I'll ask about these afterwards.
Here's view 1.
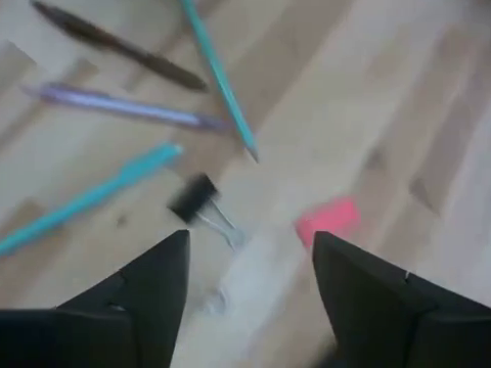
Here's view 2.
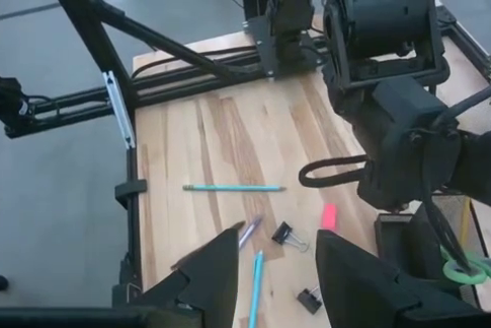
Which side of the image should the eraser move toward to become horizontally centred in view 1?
Left
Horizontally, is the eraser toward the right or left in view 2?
Right
